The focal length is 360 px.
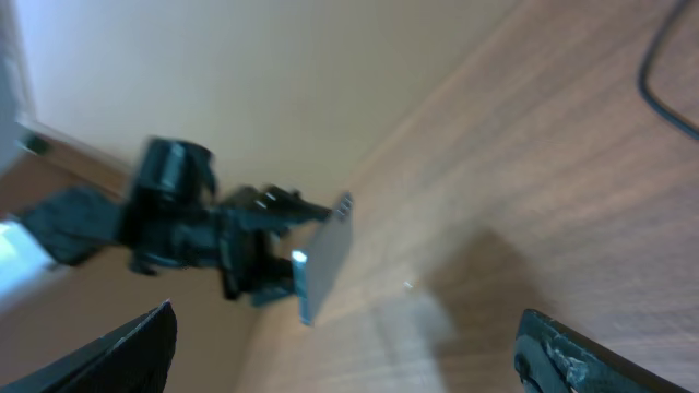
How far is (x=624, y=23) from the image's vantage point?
297 mm

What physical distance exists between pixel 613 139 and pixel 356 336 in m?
0.34

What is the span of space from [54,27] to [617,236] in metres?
0.95

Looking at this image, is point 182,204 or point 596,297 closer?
point 596,297

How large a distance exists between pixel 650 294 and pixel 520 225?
109 mm

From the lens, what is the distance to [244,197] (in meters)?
0.31

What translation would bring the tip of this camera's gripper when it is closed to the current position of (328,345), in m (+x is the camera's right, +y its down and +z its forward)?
(-0.025, 0.179, 0.409)

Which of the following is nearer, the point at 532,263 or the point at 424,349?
the point at 532,263

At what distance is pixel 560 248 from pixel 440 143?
268 millimetres

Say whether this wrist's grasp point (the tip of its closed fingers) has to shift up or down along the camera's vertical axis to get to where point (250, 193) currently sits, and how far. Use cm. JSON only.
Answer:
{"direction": "up", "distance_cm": 3.7}

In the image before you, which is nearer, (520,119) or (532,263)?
(532,263)

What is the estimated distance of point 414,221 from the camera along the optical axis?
1.492 ft

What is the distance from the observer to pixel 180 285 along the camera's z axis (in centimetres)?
89.6

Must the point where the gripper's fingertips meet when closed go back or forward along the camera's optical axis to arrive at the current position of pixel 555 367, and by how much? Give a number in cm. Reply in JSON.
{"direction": "back", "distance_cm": 1.7}

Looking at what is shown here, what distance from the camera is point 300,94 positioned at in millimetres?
702

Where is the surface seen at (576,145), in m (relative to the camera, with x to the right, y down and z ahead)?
(0.183, -0.040, 0.280)

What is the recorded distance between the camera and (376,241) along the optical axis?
0.53m

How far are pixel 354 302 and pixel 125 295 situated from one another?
2.068ft

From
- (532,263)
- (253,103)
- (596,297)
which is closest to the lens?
(596,297)

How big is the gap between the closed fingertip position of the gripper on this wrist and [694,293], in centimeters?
19.0

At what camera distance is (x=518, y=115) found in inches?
14.40

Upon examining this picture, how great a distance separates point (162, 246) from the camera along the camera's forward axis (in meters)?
0.33

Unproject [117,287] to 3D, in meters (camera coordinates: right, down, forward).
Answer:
(-0.536, 0.216, 0.824)

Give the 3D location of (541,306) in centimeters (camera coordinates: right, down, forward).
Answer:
(13.4, 7.6, 24.1)

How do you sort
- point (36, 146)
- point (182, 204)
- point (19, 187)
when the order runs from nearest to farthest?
point (182, 204)
point (19, 187)
point (36, 146)

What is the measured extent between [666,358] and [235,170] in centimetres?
89.5

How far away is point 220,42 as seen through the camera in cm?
64.6
